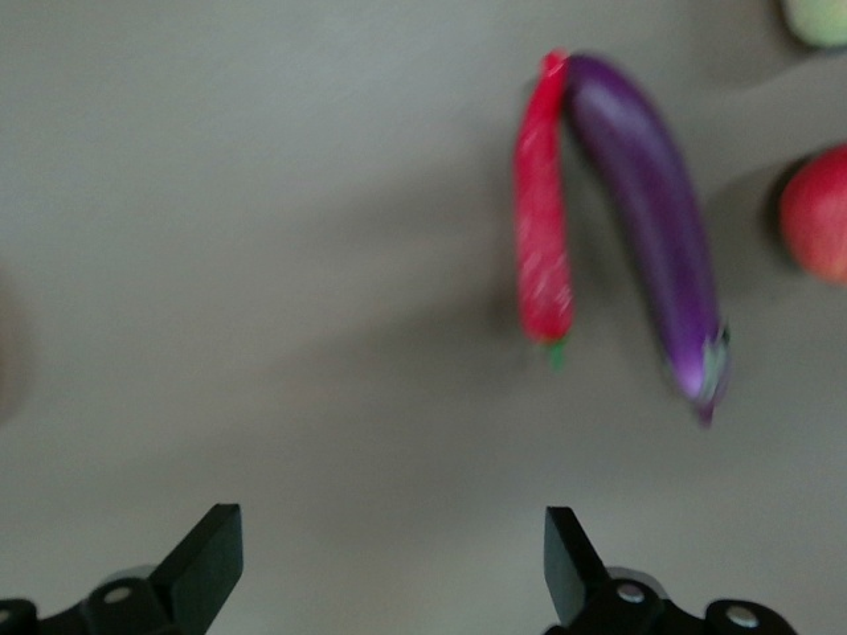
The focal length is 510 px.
How far away from the viewer does the long purple eggplant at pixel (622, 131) sit (cm)? Number only. 25.2
Tell me the along-axis distance from the gripper's tips to the red chili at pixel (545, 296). I need it in cm. Number only. 14.0
How far must I translate sideways so my jaws align with the long purple eggplant (cm)? right: 10.7
Need to align with the red chili: what's my horizontal and vertical correction (cm)? right: 7.9 / up: 6.6
